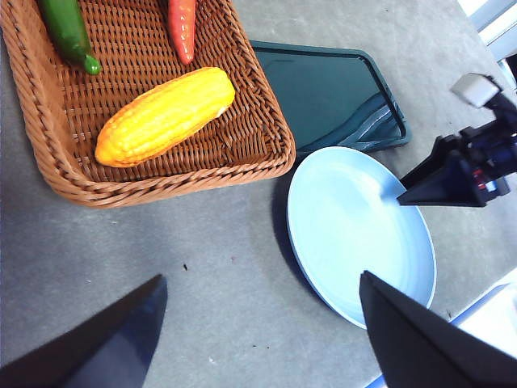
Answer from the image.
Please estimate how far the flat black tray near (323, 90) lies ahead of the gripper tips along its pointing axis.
About 39.8 centimeters.
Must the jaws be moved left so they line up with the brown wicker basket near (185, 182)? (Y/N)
Y
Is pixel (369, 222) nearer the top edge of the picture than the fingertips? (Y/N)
Y.
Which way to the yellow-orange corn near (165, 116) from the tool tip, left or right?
Left, as far as I can tell.
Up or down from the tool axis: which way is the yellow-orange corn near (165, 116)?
Go up.
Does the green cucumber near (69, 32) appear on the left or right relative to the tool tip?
Should be left.
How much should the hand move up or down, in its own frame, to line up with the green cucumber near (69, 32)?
It's 8.9 centimeters up in the gripper's frame.
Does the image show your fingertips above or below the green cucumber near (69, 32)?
The fingertips appear below the green cucumber near (69, 32) in the image.
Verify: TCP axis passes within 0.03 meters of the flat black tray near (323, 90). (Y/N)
N
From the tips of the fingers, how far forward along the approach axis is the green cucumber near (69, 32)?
20.8 centimeters forward.
